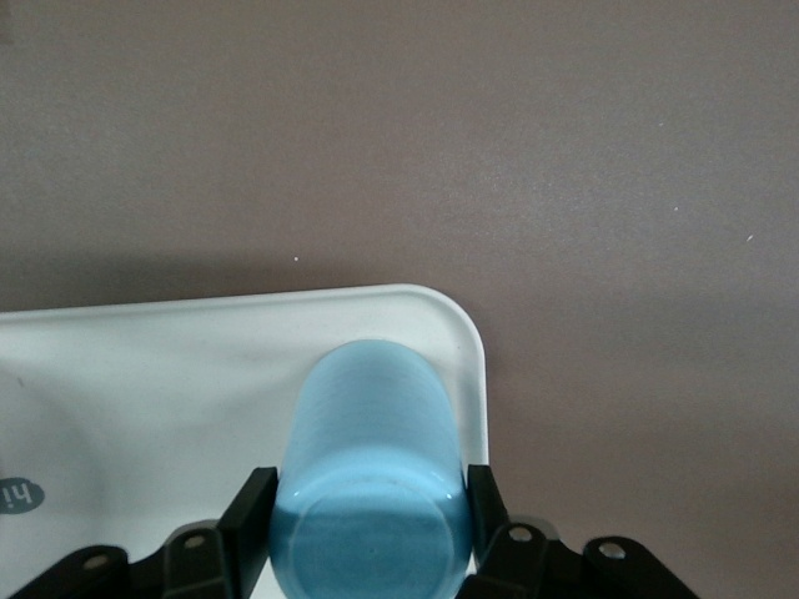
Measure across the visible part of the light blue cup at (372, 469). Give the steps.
Actual size: about 5.3 cm
Endpoints: (281, 469), (462, 469)
Size in pixels = 462 - 281 = 181 px
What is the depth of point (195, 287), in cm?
19.6
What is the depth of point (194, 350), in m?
0.198
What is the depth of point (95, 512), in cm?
20.3
